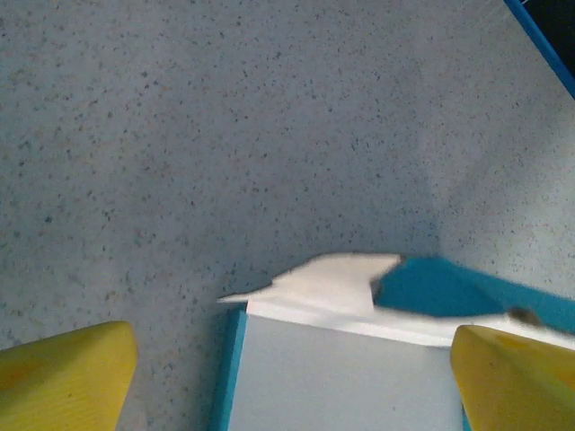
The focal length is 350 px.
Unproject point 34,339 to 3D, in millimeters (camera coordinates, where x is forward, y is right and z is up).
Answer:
(170, -124, -61)

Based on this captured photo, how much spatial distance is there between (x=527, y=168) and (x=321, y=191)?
28.4 centimetres

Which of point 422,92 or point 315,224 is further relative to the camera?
point 422,92

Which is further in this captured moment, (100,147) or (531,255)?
(531,255)

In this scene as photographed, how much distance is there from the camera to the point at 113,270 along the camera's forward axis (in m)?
0.192

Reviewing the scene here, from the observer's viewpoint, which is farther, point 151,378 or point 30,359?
point 151,378

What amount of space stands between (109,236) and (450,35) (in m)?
0.418

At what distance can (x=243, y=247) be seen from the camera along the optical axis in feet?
0.747

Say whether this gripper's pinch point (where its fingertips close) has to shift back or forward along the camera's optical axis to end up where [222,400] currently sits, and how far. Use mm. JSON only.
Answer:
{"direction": "forward", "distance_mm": 90}

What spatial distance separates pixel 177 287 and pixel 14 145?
0.384ft

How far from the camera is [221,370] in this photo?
19.6 centimetres

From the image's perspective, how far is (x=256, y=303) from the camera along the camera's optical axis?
0.217m

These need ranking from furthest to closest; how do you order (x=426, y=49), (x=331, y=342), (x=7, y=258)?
1. (x=426, y=49)
2. (x=331, y=342)
3. (x=7, y=258)

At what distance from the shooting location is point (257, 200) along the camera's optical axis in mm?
241

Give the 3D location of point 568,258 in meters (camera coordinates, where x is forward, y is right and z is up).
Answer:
(0.382, 0.310, -0.048)

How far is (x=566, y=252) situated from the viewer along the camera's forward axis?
38.4 cm

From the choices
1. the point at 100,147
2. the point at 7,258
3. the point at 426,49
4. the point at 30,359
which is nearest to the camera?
the point at 30,359

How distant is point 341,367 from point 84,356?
19.4 cm

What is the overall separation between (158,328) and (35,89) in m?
0.154

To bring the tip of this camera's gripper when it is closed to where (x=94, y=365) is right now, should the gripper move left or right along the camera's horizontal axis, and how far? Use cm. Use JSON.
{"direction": "left", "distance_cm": 4.4}

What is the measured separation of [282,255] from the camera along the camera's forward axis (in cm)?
23.8

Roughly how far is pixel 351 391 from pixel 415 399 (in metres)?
0.056

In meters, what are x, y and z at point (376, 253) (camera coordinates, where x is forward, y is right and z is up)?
(0.272, 0.070, -0.030)

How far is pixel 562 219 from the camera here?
398 mm

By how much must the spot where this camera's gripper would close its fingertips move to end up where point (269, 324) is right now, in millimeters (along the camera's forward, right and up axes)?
(128, -13, -35)

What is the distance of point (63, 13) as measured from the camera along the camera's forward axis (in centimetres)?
21.8

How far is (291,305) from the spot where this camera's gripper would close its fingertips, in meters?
0.131
